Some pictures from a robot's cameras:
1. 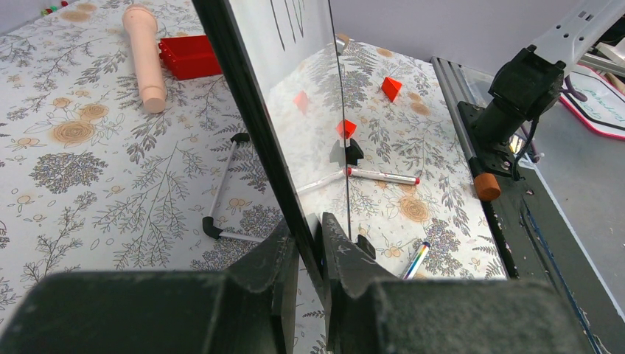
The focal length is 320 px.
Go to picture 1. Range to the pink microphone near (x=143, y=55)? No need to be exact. 17 inches
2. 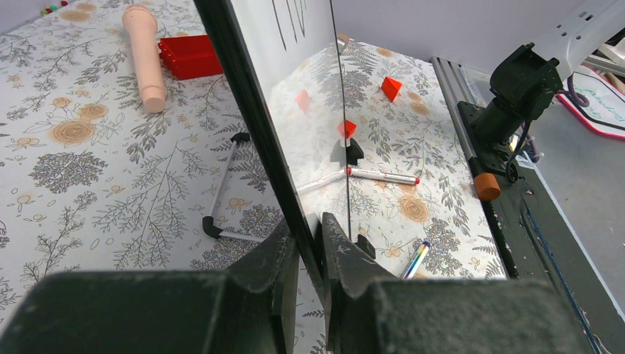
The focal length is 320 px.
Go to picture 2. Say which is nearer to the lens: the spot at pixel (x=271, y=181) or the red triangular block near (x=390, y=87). The spot at pixel (x=271, y=181)
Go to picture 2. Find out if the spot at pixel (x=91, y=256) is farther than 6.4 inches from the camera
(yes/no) Yes
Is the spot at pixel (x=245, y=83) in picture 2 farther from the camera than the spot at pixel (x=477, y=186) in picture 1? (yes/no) No
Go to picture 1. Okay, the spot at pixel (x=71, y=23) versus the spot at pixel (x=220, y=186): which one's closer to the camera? The spot at pixel (x=220, y=186)
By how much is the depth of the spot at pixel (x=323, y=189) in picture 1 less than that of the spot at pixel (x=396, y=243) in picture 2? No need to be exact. 8 inches
